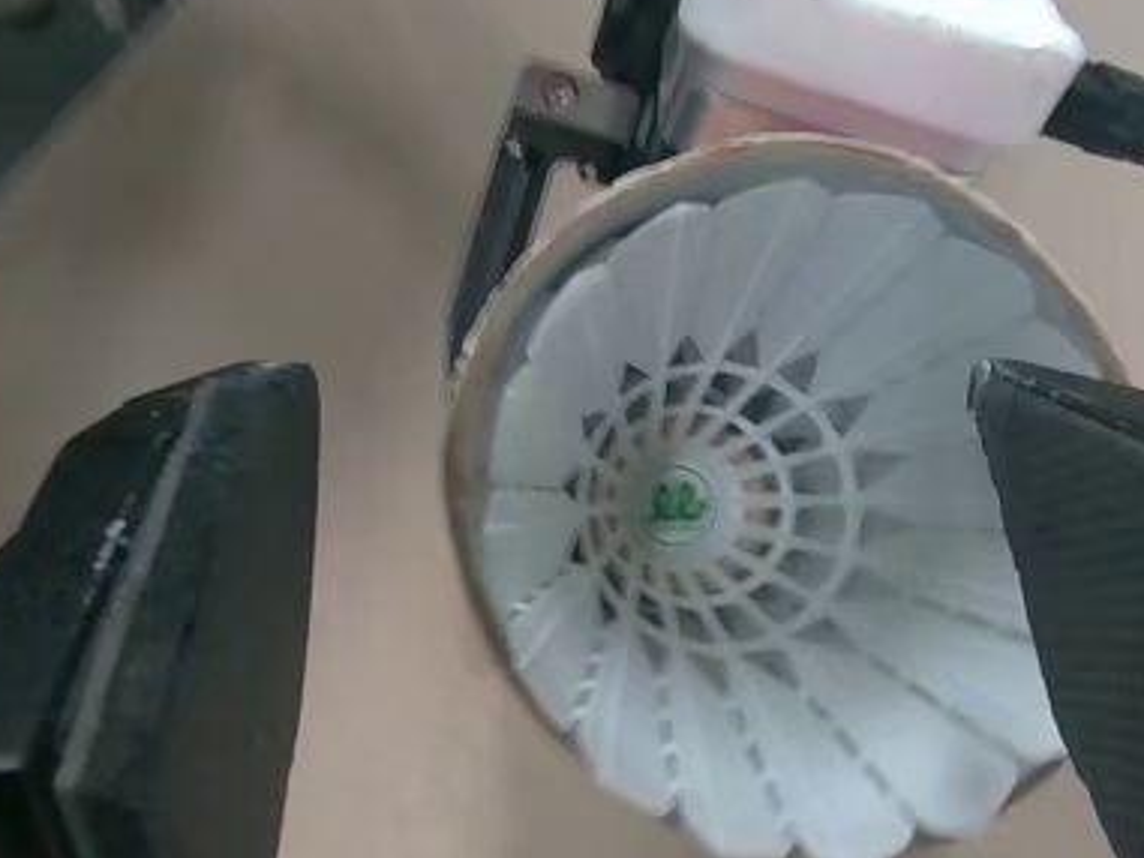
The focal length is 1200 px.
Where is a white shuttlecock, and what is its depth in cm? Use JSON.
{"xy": [728, 514], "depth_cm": 13.5}
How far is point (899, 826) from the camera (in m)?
0.11
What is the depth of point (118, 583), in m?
0.06
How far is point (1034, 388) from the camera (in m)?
0.09
